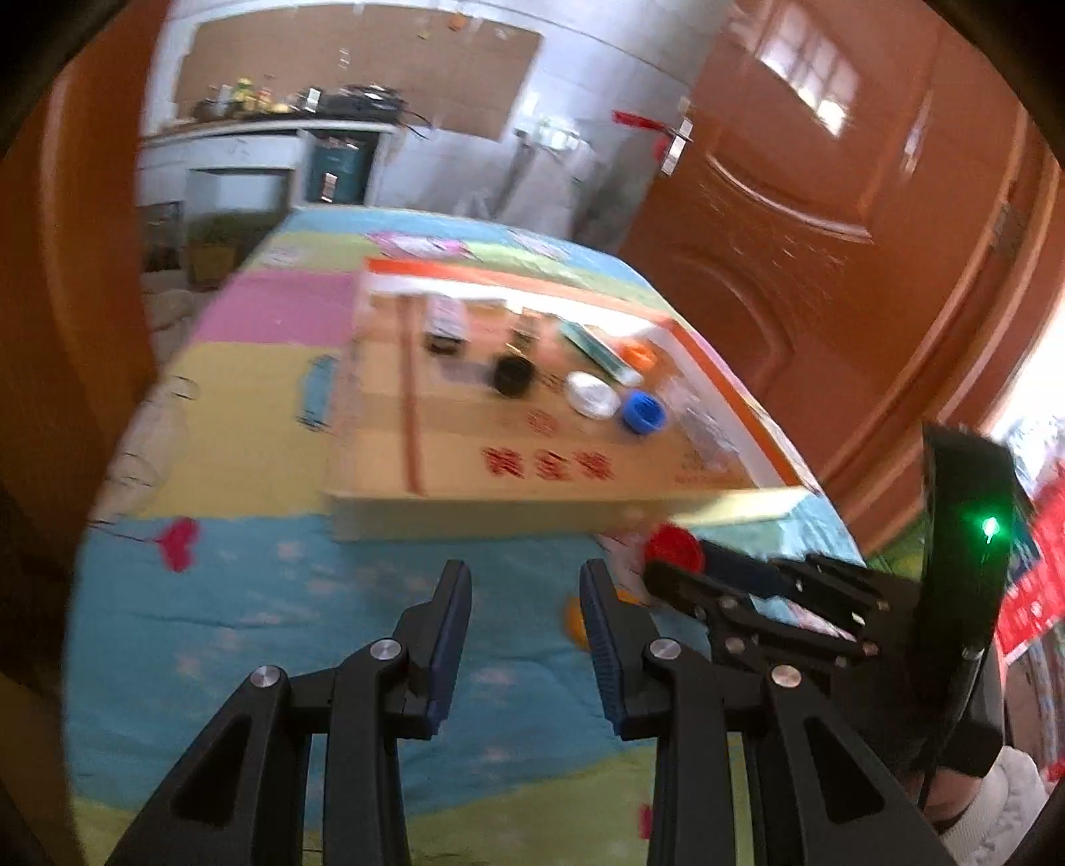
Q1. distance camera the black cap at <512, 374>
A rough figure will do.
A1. The depth is 10 in.

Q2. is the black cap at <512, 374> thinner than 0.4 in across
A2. Nope.

